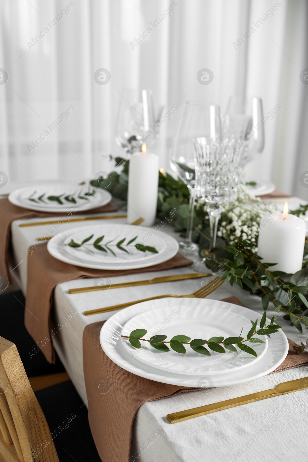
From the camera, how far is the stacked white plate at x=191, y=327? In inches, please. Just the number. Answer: 34.5
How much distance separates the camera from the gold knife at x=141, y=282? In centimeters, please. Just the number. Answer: 103.8
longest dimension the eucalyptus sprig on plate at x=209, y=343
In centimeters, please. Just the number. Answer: 20.3
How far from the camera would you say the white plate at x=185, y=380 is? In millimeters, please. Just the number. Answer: 767
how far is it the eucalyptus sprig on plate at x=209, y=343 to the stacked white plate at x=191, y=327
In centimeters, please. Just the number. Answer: 7.3
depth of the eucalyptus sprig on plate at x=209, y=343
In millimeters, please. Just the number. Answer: 807
